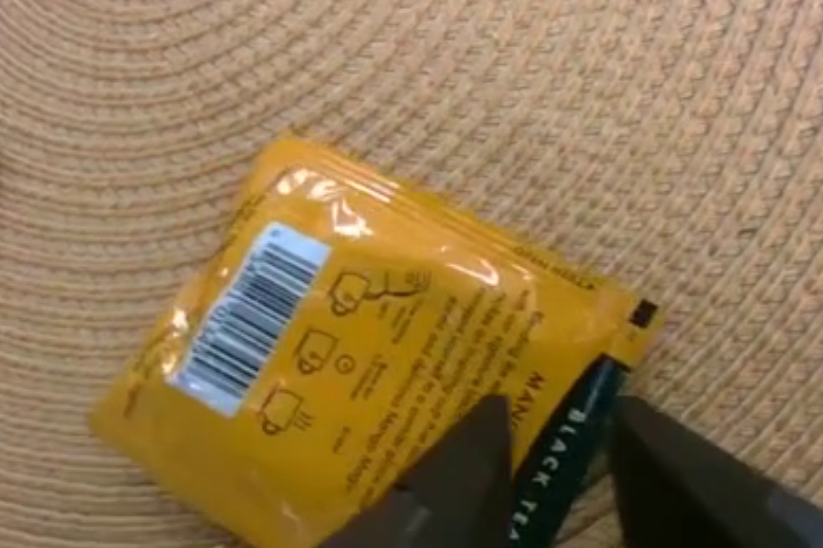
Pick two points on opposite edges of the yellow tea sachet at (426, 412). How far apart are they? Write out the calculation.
Actual size ≈ 7.1 cm
Edges: (183, 292), (583, 490)
Size in the image = √((583 - 183)² + (490 - 292)²) = 446 px
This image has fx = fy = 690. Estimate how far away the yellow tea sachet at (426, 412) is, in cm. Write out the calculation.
Depth = focal length · actual size / size in the image = 690 · 7.1 / 446 = 11.0 cm
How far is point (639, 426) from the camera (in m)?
0.093
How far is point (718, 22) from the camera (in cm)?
11.6
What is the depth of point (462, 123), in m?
0.120
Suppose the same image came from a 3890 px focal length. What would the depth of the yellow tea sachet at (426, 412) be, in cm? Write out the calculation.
Depth = focal length · actual size / size in the image = 3890 · 7.1 / 446 = 61.9 cm
